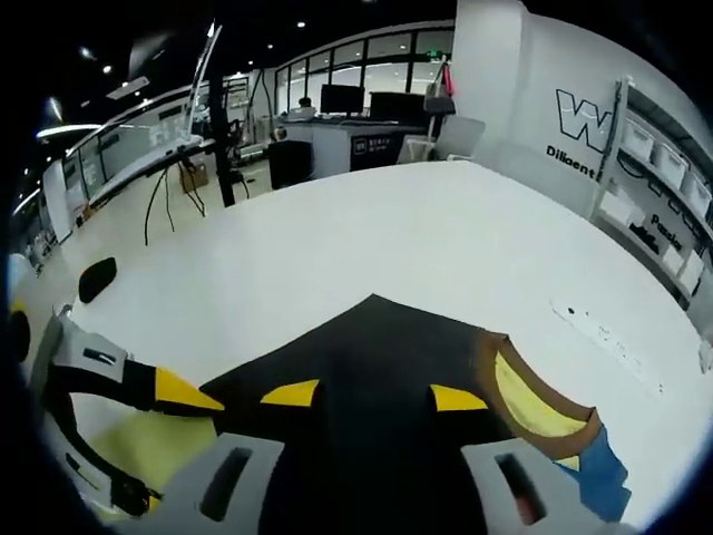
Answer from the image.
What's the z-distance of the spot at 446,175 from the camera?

547 millimetres

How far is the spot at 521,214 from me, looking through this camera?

411 millimetres

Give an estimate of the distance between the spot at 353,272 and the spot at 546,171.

888 millimetres

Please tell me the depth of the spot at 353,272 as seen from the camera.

228 millimetres

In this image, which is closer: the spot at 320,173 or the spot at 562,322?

the spot at 562,322

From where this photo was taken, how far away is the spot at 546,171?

636 millimetres

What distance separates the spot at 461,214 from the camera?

358 millimetres

